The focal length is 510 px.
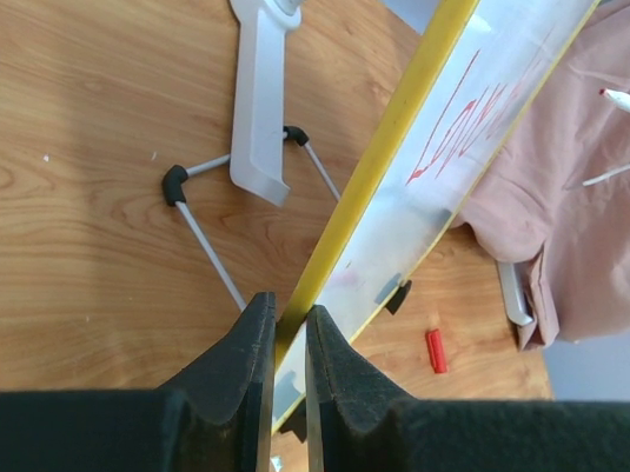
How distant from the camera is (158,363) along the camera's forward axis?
248mm

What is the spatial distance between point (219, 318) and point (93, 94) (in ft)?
0.455

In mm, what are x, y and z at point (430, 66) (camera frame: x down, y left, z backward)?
(-35, -23, -106)

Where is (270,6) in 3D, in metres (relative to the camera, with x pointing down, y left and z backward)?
(-0.171, 0.034, -0.381)

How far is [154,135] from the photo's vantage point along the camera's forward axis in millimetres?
289

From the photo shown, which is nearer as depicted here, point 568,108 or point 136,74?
point 136,74

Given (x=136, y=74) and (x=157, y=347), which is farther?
(x=136, y=74)

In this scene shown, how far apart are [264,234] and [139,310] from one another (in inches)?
4.51

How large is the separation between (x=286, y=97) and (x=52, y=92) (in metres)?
0.207

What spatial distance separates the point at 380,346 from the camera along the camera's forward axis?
1.385 ft

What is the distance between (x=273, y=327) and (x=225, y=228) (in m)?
0.203

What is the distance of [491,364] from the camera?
0.607 metres

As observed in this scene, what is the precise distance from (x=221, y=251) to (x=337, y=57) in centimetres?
29.3

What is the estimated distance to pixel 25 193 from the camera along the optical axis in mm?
218

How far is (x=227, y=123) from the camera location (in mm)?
345

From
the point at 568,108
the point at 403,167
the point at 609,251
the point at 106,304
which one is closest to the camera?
the point at 403,167

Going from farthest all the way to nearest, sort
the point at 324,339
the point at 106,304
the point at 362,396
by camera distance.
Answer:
the point at 106,304 → the point at 324,339 → the point at 362,396

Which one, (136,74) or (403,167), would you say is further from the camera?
(136,74)

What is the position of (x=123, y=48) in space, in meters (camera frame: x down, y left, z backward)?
(-0.107, 0.110, -0.288)

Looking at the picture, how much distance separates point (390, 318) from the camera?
44.8 cm

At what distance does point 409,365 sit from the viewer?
1.473ft

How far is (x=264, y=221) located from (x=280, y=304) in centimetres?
5.7

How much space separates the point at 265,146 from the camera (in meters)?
0.337
